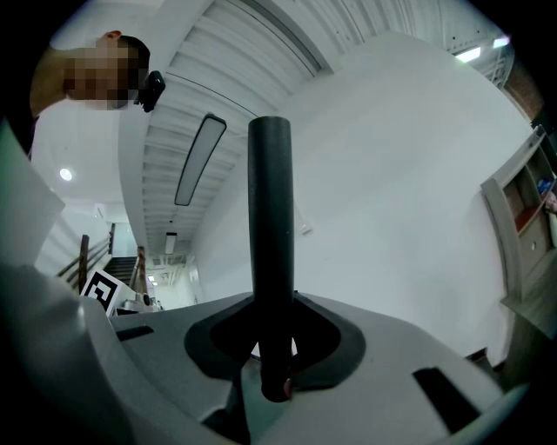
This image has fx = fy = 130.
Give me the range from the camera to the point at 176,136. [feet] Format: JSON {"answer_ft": 3.4}
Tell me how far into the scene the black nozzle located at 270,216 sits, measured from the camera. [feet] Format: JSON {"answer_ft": 0.3}
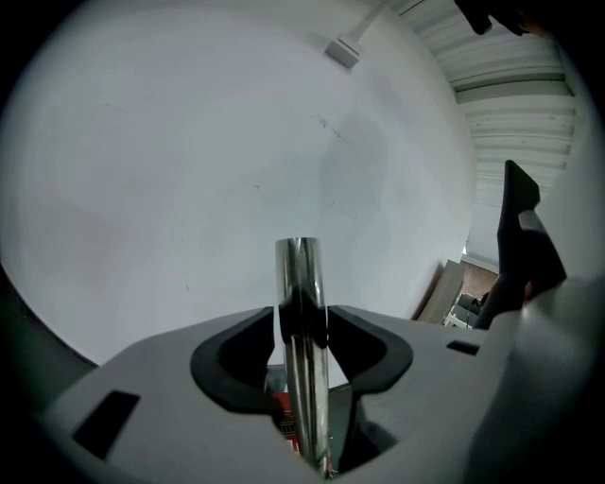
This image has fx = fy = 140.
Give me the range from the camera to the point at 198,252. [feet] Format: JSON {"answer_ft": 0.8}
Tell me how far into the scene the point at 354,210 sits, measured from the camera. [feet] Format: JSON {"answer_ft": 1.1}
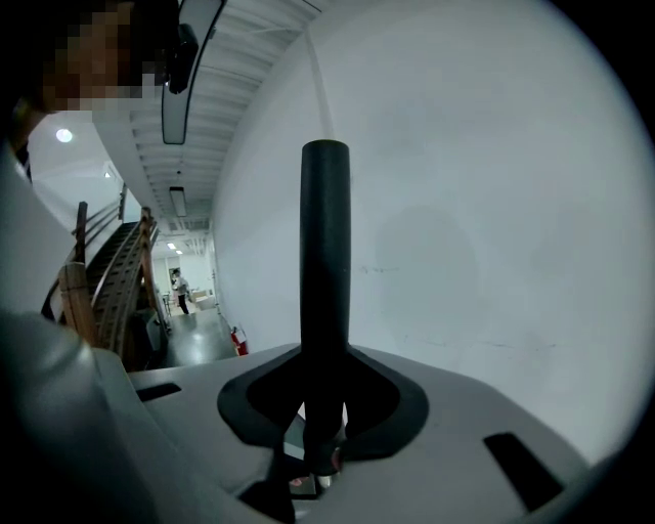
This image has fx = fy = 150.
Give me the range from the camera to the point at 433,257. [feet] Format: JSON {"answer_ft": 0.8}
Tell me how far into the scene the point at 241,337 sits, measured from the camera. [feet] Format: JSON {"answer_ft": 4.9}
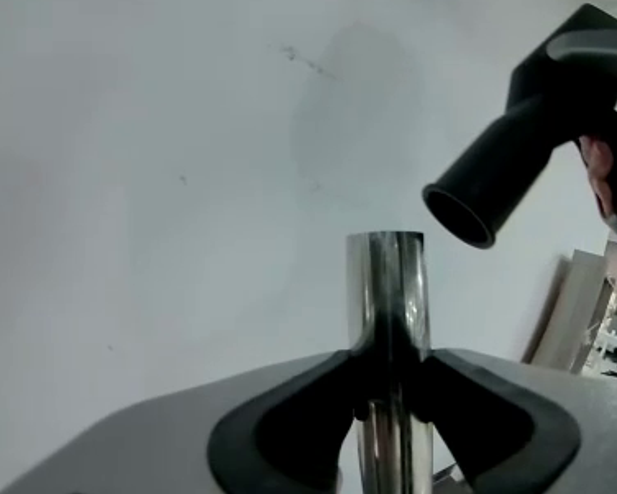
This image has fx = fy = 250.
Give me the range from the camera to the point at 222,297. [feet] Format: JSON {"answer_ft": 1.1}
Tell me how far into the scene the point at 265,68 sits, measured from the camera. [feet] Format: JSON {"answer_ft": 0.9}
